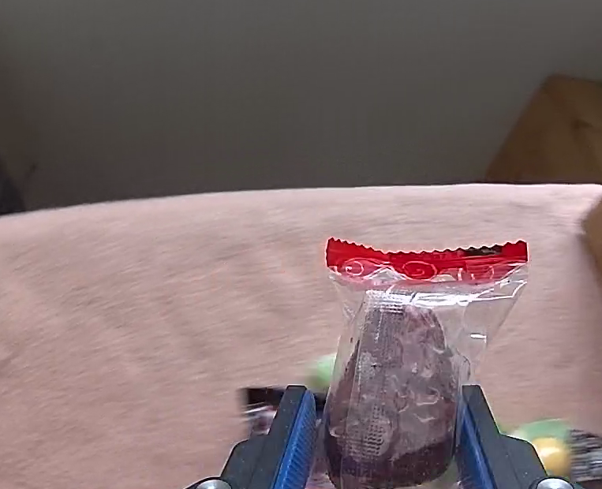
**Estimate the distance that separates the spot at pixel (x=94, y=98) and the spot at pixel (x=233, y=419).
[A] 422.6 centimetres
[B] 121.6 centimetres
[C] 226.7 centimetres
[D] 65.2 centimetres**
[D]

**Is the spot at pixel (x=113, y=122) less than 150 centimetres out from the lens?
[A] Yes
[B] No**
[A]

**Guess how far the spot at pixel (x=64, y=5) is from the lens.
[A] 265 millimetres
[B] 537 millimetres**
[B]

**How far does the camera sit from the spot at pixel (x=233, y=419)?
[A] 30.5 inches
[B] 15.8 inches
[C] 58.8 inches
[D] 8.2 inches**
[D]

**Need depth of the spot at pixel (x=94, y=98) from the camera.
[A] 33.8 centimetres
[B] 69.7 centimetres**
[B]

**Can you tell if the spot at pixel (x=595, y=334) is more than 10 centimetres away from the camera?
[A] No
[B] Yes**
[B]

